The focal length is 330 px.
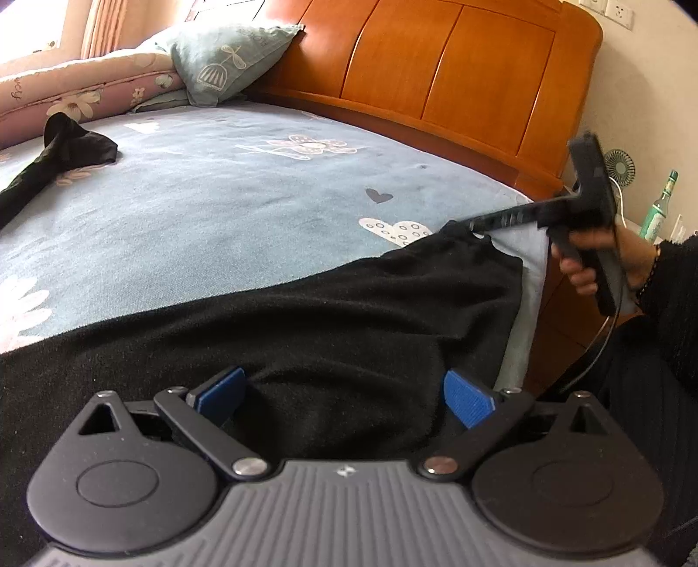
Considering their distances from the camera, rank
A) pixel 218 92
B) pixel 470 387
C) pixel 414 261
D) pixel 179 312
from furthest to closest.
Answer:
1. pixel 218 92
2. pixel 414 261
3. pixel 179 312
4. pixel 470 387

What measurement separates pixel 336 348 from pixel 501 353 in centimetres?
10.7

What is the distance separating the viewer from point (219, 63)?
0.68 m

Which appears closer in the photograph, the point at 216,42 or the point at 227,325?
the point at 227,325

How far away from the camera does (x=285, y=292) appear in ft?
0.62

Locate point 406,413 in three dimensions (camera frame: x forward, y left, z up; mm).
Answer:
(145, -30, -59)

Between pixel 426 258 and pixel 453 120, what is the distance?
546mm

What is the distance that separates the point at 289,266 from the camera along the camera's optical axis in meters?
0.22

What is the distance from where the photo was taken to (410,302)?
0.21 m

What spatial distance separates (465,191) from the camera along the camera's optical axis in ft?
1.55

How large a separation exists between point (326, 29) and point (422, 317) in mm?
918

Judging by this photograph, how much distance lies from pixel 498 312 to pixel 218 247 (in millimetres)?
213

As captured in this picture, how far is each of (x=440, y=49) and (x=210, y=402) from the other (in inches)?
32.46

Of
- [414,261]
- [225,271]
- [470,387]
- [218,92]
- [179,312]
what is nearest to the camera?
[470,387]

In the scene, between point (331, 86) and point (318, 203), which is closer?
point (318, 203)

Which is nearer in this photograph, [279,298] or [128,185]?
[279,298]

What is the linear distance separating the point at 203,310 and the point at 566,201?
1.000 feet

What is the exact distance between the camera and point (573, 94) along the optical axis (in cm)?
44.8

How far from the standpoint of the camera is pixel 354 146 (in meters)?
0.56

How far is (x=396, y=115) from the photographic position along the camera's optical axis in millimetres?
689

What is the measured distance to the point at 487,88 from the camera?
554 millimetres

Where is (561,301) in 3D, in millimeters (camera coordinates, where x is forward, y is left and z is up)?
(505, -412, -18)

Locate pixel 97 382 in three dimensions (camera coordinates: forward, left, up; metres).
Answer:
(0.111, 0.113, -0.041)
